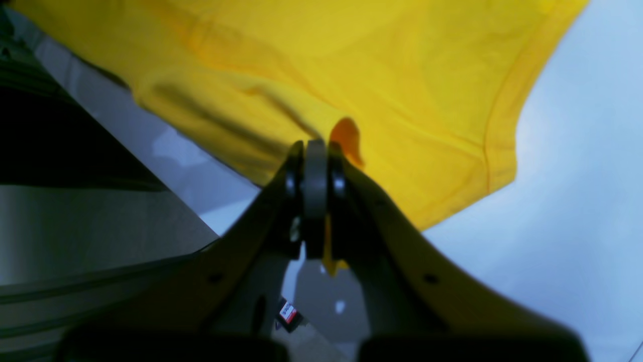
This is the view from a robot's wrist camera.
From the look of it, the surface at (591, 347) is 152 millimetres from the camera.
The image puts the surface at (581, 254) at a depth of 157 millimetres.
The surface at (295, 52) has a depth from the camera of 232 millimetres.
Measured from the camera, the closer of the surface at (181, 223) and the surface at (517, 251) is the surface at (517, 251).
